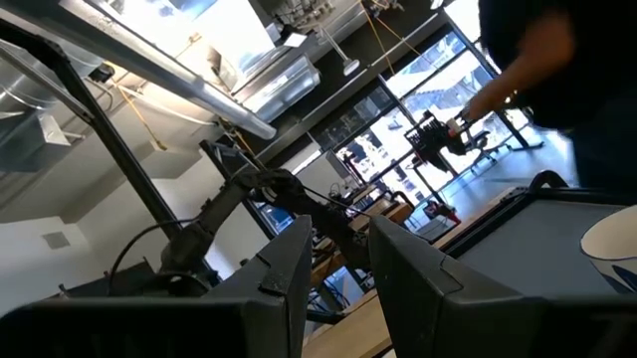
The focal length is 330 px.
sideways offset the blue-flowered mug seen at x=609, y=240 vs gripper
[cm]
Right 23.3 cm
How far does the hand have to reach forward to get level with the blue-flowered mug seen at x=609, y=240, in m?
0.140 m
